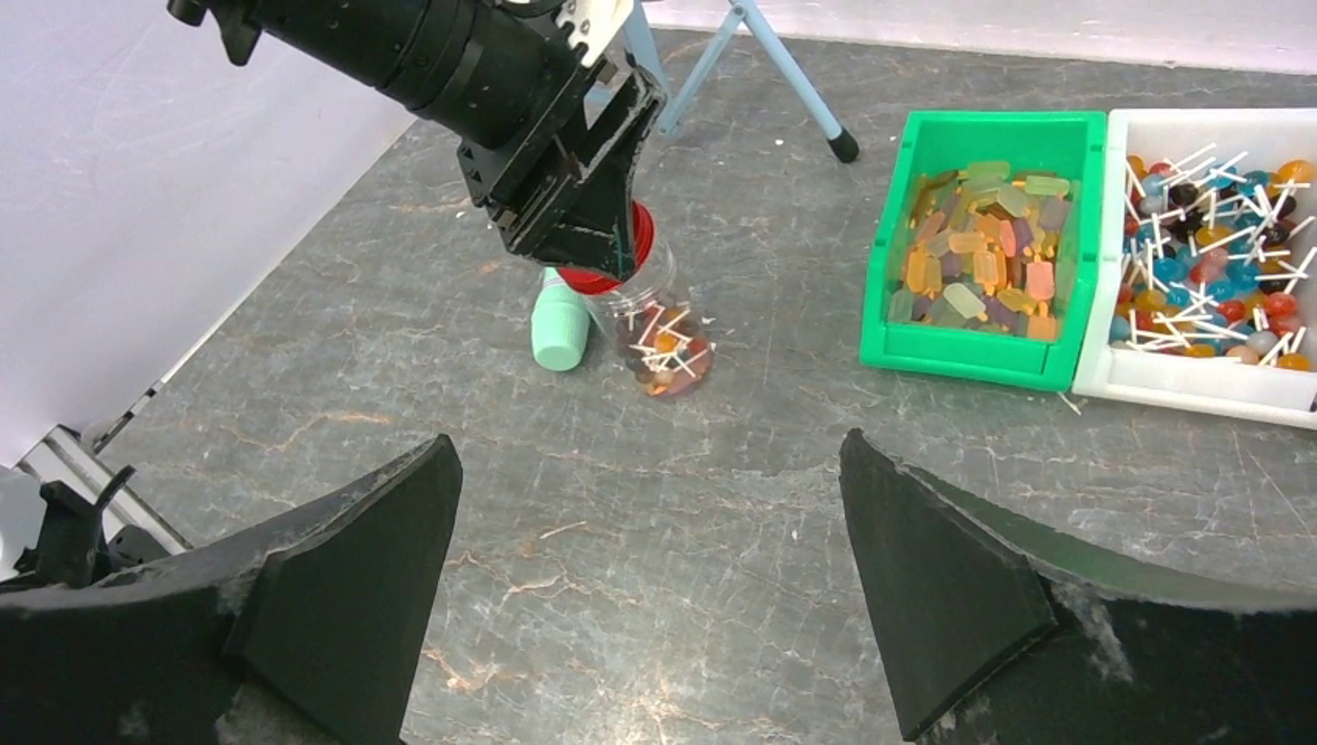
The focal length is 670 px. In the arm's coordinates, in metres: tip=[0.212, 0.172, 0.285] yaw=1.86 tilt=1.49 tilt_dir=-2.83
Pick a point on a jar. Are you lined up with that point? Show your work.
Jar: pixel (642, 311)
Spot straight below the gripper: (794, 677)
Offset right in the image ≈ -0.057 m
Offset up in the image ≈ 0.193 m
Image right, in the arm's axes = (cos(yaw), sin(yaw)) = (cos(1.86), sin(1.86)) = (-0.285, 0.958)
Image up, in the arm's axes = (-sin(yaw), cos(yaw)) = (-0.958, -0.285)
Move = offset right × image right + offset up × image up = -0.057 × (-0.285, 0.958) + 0.193 × (-0.958, -0.285) = (-0.169, -0.110) m
Target = tip + move = (0.212, 0.172) + (-0.169, -0.110) = (0.043, 0.062) m
Length of the move = √((-0.169)² + (-0.110)²) = 0.202 m
Lined up (within 0.02 m)? 0.202 ≥ 0.02, so no
